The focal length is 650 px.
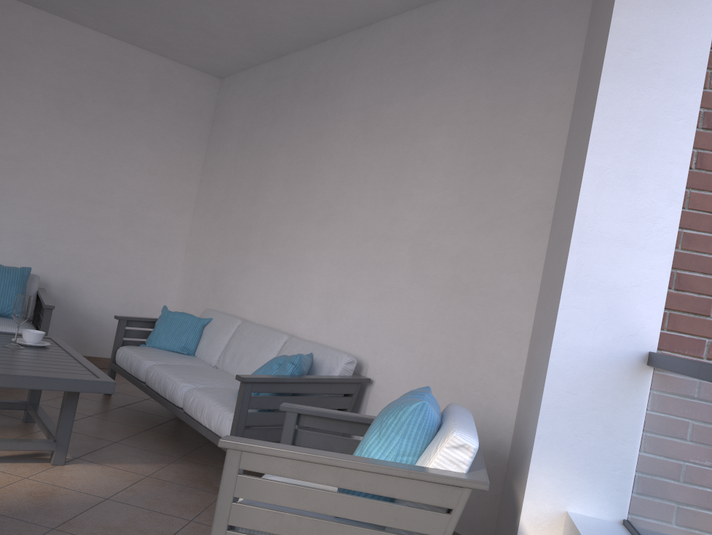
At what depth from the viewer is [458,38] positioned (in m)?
3.63

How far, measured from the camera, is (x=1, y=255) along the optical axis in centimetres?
528

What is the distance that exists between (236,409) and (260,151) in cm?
270

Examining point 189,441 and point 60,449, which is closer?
point 60,449

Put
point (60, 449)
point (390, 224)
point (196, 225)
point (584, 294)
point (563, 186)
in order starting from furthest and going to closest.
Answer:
1. point (196, 225)
2. point (390, 224)
3. point (60, 449)
4. point (563, 186)
5. point (584, 294)

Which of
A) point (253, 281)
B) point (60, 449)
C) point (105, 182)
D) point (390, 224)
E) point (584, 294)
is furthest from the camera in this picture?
point (105, 182)

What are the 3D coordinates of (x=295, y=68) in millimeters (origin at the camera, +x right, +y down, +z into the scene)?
(-481, -1574, 5109)

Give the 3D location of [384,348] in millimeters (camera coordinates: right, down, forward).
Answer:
(163, 460, 3656)

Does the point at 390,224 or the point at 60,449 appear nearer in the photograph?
the point at 60,449

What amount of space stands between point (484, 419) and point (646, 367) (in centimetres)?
93

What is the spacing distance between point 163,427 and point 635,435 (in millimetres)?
3034

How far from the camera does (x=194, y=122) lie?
20.2ft

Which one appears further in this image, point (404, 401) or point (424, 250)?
point (424, 250)

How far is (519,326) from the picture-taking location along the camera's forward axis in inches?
116

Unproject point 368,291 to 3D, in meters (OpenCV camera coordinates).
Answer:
(0.07, 0.15, 3.87)

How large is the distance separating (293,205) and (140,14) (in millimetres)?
1943

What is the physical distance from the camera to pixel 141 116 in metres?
5.86

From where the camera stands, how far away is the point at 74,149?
555 cm

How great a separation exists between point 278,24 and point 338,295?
206 cm

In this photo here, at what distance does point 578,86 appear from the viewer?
288 cm

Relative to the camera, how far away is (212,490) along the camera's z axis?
3233 millimetres

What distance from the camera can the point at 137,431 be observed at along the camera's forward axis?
4.02 metres

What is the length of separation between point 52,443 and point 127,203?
3.14m
